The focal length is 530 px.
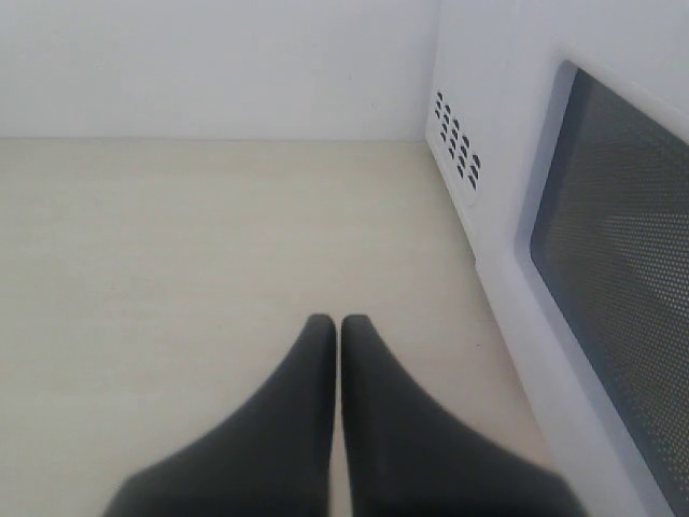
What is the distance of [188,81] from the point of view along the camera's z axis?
24.52 inches

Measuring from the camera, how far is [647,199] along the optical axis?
22.3cm

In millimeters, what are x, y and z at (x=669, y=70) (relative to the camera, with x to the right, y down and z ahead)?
(123, -62, 202)

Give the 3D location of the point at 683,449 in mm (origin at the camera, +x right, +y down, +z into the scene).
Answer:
(126, 80, 198)

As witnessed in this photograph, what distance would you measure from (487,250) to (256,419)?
369mm

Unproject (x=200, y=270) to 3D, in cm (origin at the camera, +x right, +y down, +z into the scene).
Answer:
(-12.0, 3.1, 44.9)

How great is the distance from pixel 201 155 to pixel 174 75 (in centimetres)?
9.5

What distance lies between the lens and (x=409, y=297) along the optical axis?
0.425m

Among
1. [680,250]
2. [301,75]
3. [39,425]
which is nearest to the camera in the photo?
[680,250]

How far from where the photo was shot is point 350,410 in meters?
0.081

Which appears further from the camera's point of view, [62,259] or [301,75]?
[301,75]

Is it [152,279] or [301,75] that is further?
[301,75]

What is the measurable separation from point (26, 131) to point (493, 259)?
576mm

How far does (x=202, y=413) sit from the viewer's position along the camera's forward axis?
32.7 centimetres

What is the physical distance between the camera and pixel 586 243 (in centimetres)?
27.2

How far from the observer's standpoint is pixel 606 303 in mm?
252

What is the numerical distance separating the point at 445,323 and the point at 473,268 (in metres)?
0.078

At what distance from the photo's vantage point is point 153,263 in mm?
456

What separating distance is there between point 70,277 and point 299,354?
1.333 ft

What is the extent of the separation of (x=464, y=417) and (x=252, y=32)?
1.521 ft

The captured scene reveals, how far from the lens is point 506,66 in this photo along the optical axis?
378mm

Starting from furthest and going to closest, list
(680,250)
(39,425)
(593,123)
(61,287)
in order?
(61,287) > (39,425) > (593,123) > (680,250)

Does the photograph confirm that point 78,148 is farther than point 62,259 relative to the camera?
Yes
